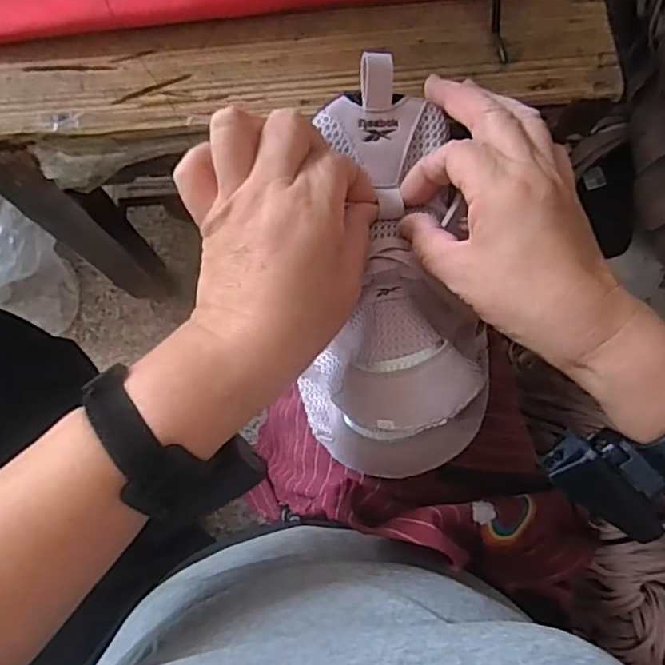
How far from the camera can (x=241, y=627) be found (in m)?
0.30

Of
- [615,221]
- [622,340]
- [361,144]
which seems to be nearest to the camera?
[622,340]

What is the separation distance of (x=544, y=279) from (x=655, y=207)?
1.754ft

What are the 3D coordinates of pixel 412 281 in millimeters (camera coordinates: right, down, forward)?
(45, -27, 344)

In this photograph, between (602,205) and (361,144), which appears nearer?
(361,144)

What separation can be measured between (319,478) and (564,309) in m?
0.21

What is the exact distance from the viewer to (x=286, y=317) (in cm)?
28.4

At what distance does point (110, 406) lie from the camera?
0.916 feet

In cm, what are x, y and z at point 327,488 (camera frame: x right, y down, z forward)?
(-0.3, 10.5, 40.2)

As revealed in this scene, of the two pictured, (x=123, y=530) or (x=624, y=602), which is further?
(x=624, y=602)

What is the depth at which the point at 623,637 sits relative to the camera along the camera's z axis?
638 mm

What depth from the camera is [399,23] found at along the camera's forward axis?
40.6 centimetres

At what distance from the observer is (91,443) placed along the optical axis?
0.893ft

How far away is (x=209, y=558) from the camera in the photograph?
39.3cm

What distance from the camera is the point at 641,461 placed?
299 millimetres

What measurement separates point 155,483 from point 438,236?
18.6 centimetres

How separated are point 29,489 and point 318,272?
0.521ft

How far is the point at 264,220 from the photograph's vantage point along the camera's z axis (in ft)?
0.94

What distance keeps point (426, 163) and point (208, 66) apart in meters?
0.16

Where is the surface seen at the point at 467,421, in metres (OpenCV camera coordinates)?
(0.086, 0.057, 0.377)

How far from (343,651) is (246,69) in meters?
0.34

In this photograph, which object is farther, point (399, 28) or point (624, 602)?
point (624, 602)

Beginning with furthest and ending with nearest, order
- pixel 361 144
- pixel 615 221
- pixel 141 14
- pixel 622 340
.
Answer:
pixel 615 221 → pixel 141 14 → pixel 361 144 → pixel 622 340
